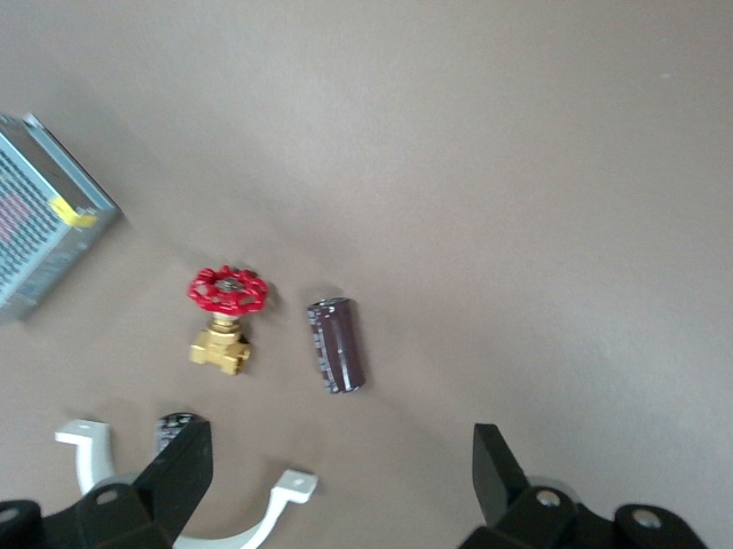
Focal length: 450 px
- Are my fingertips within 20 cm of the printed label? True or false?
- False.
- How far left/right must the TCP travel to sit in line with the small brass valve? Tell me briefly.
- 8.9 cm to the left, approximately.
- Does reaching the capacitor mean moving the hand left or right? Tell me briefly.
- Left.
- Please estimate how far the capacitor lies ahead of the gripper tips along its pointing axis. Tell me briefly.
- 13.7 cm along the approach axis.
